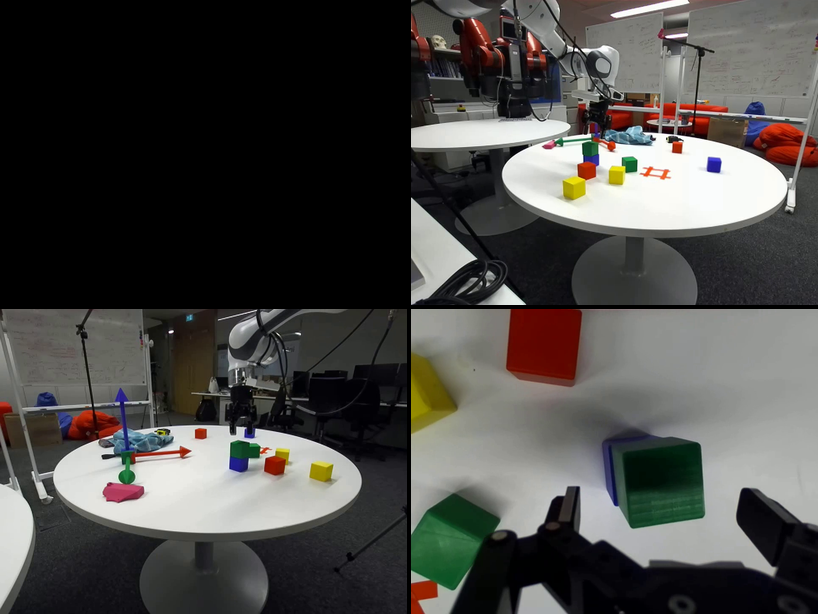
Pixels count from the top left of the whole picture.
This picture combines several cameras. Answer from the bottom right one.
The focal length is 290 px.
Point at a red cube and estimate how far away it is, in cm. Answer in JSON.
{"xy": [544, 343], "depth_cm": 20.8}
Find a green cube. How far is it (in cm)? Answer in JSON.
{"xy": [664, 487], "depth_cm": 17.9}
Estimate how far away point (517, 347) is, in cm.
20.6
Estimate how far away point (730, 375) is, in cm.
27.7
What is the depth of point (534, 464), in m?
0.269
